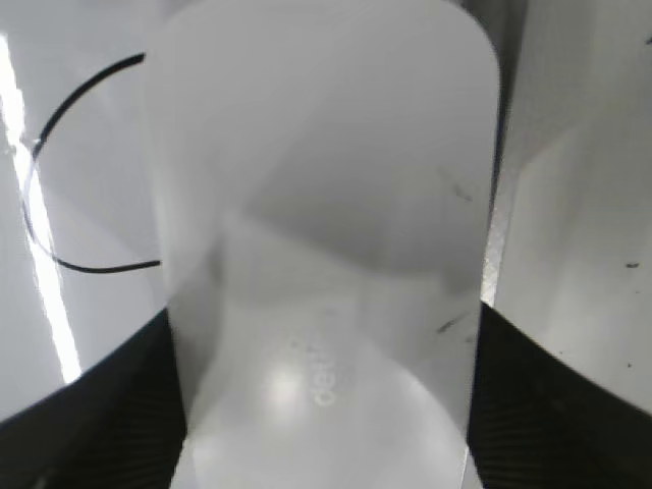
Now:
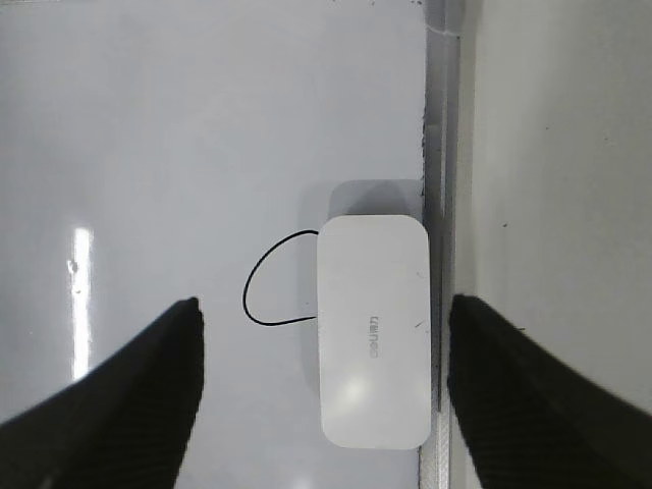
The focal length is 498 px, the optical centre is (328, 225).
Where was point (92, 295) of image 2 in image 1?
out of view
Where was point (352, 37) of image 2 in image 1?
out of view
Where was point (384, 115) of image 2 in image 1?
out of view
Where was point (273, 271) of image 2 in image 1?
[84, 154]
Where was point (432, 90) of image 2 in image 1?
out of view
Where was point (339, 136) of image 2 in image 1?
out of view
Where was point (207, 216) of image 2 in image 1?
out of view
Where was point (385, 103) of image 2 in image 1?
out of view
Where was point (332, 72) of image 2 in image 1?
out of view
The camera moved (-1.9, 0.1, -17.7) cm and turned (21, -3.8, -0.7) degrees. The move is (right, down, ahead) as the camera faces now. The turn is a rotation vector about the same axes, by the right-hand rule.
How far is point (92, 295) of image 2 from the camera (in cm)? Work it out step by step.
Match in image 1: out of view, so can't triangulate
Estimated depth ≈ 32.0 cm
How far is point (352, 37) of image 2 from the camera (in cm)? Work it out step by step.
Match in image 1: out of view, so can't triangulate
Estimated depth ≈ 28.8 cm
